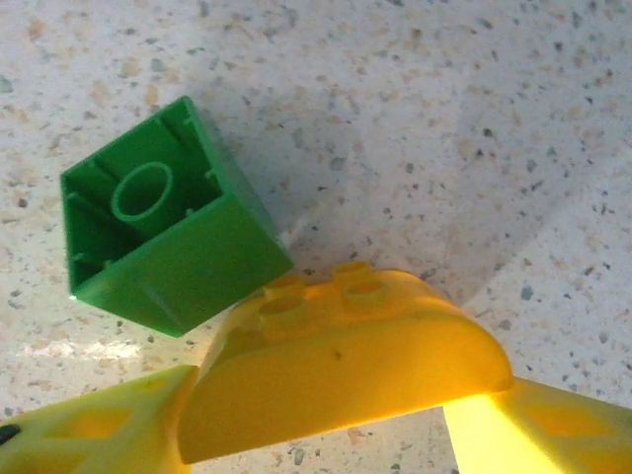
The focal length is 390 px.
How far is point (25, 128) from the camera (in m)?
0.085
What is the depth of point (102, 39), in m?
0.083
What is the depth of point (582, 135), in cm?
9.6
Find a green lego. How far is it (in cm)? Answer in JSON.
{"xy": [172, 241], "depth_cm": 6.3}
